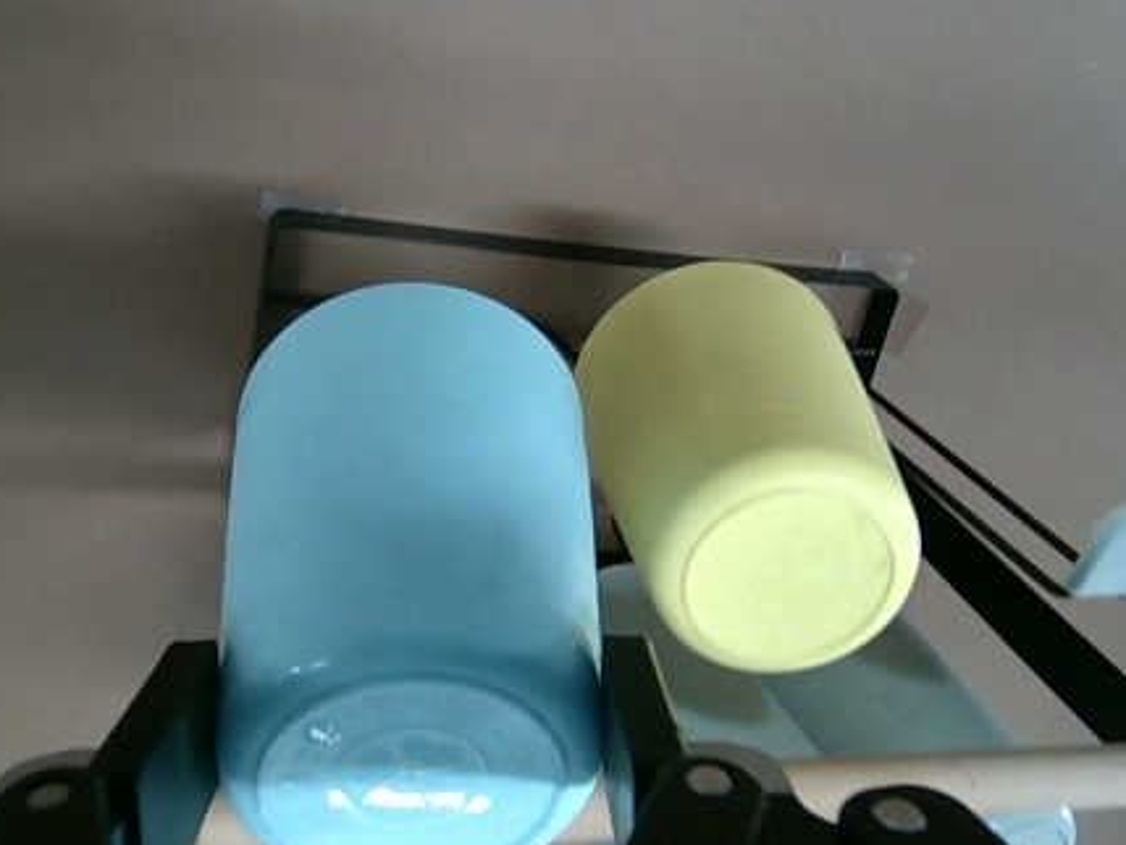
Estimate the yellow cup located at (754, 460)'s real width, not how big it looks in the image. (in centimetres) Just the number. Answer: 6.2
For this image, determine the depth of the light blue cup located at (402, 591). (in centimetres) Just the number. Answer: 13.9
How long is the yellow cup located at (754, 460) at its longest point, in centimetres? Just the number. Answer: 10.3
